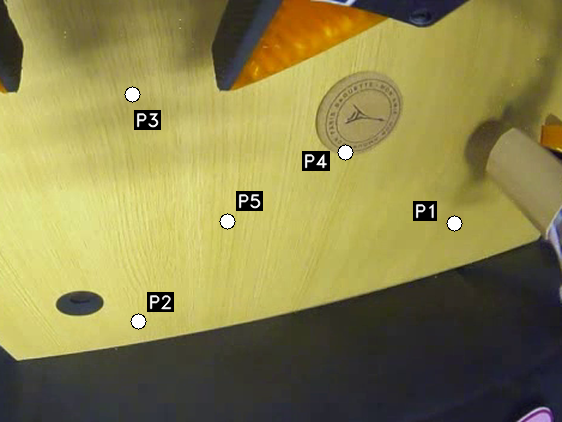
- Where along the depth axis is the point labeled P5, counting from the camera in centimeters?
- Its depth is about 37.3cm.
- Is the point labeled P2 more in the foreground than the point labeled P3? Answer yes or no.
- no
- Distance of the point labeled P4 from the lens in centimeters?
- Around 36.8cm.
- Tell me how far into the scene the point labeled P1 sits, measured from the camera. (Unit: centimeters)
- The point labeled P1 sits about 56.3cm away.
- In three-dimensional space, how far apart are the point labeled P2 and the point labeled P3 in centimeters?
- approx 33.8cm
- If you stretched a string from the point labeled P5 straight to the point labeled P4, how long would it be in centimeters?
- I'd say 13.9cm.
